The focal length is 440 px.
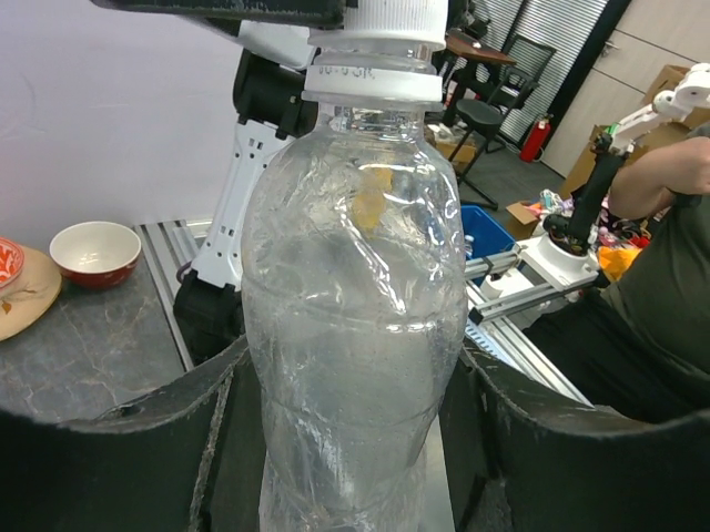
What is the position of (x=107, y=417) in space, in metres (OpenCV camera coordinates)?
(-0.041, 0.024, 0.069)

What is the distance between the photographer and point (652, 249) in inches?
37.52

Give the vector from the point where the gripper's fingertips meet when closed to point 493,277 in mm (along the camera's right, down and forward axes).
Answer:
(291, 4, 806)

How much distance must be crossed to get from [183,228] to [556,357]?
0.88 m

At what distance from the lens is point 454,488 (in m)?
0.11

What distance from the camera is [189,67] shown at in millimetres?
648

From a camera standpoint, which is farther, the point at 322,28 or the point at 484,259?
the point at 484,259

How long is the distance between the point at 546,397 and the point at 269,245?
6.2 cm

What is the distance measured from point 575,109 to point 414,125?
4.33m

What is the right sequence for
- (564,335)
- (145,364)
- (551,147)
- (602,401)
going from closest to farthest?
(145,364) → (602,401) → (564,335) → (551,147)

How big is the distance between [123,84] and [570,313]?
3.392 ft

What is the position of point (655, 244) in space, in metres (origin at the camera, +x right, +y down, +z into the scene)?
(0.652, -0.051, 0.955)

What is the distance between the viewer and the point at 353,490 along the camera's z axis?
10.4 centimetres

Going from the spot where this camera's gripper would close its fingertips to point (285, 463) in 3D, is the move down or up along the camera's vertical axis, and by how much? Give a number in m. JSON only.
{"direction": "down", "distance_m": 0.029}

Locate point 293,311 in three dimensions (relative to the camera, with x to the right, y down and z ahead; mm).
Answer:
(-14, 9, 89)

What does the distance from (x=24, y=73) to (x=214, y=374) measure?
667 millimetres

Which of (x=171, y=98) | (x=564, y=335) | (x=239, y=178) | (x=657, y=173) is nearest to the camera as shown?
(x=239, y=178)

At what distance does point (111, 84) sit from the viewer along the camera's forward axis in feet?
2.00

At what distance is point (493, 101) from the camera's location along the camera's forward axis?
141.93 inches

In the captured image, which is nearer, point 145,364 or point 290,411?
point 290,411

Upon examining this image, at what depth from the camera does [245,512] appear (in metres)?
0.10

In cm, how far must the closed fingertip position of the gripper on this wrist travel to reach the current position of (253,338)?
5.6

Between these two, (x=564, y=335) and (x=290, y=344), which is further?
(x=564, y=335)

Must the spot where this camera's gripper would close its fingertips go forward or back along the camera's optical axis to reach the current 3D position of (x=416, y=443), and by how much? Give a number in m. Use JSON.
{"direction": "back", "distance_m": 0.043}

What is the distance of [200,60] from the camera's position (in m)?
0.65

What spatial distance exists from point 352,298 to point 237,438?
3.8 centimetres

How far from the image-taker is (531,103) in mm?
4029
